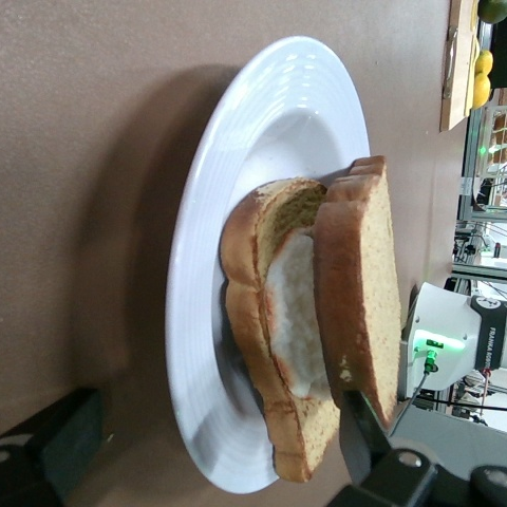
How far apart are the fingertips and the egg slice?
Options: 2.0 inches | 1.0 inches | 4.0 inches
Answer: 2.0 inches
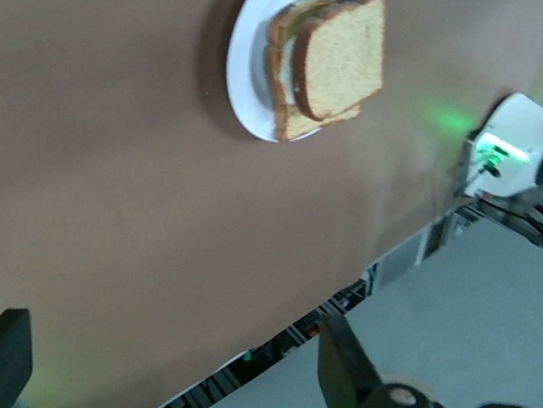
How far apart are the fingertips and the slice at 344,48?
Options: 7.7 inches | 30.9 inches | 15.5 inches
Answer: 15.5 inches
